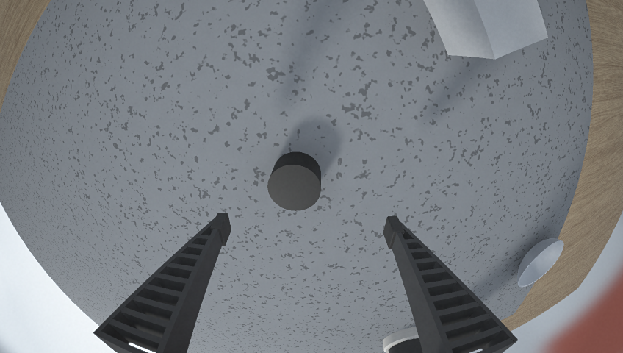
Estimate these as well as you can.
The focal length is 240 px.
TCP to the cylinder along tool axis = 0.031 m
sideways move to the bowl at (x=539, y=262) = right by 0.372 m
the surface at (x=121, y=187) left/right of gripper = left
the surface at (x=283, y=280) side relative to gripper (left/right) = left
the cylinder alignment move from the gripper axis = left by 0.008 m / up by 0.013 m
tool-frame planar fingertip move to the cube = right by 0.092 m / up by 0.123 m
